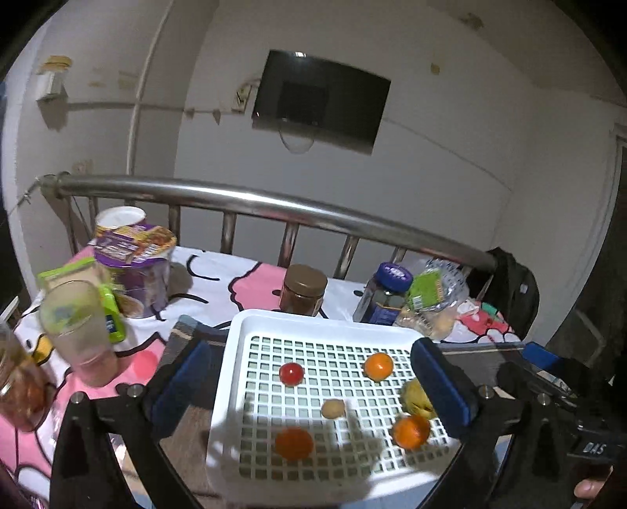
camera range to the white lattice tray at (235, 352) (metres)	0.265
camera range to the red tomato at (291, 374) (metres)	0.260
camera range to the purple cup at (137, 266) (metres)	0.249
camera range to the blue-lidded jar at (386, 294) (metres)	0.366
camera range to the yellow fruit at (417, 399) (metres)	0.243
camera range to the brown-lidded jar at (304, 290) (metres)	0.377
